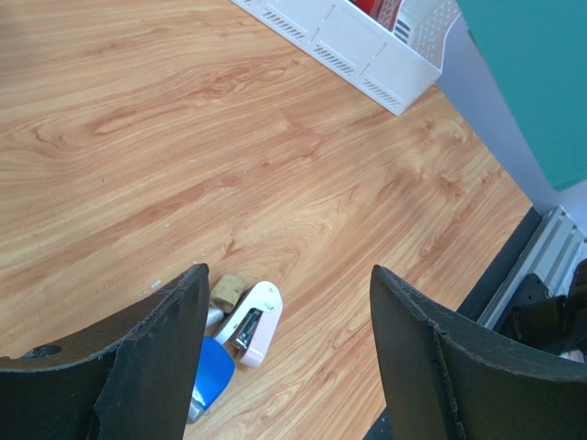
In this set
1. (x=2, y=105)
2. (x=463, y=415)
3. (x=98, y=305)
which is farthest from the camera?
(x=2, y=105)

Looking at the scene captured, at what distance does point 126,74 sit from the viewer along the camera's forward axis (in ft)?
1.331

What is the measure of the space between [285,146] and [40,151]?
23.9 centimetres

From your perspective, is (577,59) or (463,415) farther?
(577,59)

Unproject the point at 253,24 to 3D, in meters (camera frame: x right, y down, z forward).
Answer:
(-0.052, -0.254, 0.535)

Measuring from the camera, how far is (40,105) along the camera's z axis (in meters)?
0.349

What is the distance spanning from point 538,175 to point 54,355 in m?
0.804

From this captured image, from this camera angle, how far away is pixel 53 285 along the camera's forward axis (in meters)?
0.293

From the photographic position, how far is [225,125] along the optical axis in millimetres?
437

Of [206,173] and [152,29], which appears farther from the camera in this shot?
[152,29]

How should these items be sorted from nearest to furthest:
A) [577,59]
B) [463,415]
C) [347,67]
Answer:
[463,415] → [577,59] → [347,67]

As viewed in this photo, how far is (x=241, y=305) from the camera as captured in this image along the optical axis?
1.070 ft

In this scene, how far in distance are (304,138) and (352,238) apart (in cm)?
13.1

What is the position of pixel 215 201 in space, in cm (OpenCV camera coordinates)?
(-7.5, -1.8, 39.0)

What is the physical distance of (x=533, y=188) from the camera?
72.7 cm

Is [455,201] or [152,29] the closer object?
[152,29]

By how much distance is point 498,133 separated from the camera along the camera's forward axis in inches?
28.51

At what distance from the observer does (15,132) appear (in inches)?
12.94

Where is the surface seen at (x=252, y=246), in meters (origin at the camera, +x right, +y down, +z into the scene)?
(-0.039, 0.025, 0.387)

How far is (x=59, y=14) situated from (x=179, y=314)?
1.374 feet

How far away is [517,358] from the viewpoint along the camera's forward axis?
2.73 inches

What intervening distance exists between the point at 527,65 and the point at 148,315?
16.55 inches

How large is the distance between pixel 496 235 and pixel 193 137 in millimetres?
440
